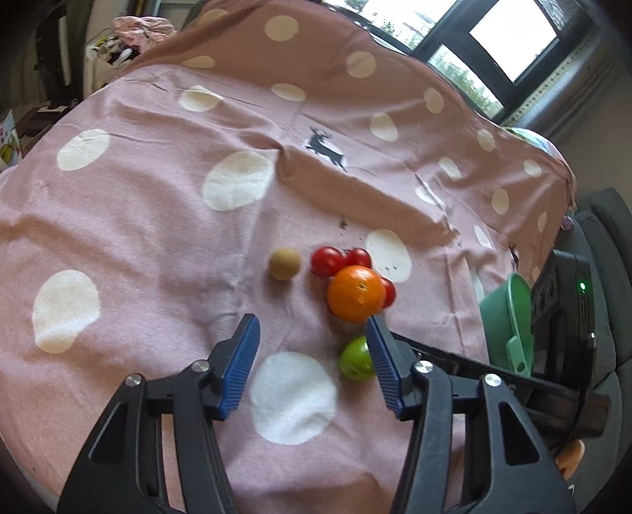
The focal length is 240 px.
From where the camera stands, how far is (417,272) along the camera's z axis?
0.909ft

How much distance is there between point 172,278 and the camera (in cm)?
14.6

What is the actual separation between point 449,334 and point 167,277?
277 mm

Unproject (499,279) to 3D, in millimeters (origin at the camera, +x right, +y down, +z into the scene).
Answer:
(375, 44, 391)

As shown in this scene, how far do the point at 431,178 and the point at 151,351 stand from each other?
19.41 inches

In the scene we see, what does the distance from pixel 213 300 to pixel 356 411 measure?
0.134 metres

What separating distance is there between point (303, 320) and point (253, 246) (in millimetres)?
68

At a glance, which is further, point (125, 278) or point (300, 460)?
point (125, 278)

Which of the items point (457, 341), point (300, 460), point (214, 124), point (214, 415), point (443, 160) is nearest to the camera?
point (214, 415)

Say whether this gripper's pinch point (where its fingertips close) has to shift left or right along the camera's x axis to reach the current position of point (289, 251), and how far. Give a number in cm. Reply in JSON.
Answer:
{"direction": "left", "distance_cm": 2.1}

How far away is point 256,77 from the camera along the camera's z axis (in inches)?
14.00

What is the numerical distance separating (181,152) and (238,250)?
0.463 ft

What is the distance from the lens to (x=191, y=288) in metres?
0.142

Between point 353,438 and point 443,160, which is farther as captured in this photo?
point 443,160

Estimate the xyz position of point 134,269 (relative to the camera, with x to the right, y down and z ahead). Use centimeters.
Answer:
(-13.3, 0.8, 14.0)

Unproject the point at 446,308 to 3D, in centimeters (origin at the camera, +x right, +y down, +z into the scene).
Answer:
(15.6, 6.0, 25.6)

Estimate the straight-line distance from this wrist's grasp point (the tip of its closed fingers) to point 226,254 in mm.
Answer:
76

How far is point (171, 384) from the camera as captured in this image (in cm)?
6.6

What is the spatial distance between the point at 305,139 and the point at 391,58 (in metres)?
0.340

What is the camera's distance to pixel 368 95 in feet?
1.364

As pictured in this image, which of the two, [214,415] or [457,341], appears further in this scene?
[457,341]

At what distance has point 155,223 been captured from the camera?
163 millimetres

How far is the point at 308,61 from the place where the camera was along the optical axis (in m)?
0.375

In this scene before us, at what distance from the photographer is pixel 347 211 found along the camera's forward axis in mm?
268

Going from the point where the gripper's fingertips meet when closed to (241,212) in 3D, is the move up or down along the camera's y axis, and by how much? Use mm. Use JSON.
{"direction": "up", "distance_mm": 69}

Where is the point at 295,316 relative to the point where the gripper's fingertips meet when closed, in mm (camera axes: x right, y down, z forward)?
(-16, 10, 53)

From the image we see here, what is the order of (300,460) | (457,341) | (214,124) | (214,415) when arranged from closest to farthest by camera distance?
(214,415) < (300,460) < (457,341) < (214,124)
